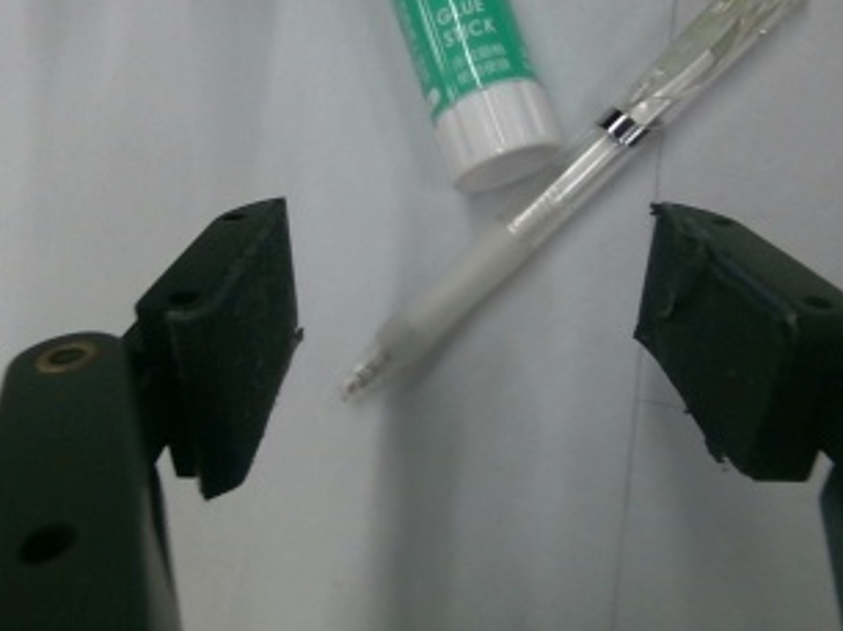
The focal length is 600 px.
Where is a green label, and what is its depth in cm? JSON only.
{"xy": [466, 50], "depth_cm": 12.1}
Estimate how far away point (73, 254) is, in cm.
16.1
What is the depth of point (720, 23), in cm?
13.4
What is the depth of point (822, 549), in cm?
12.6
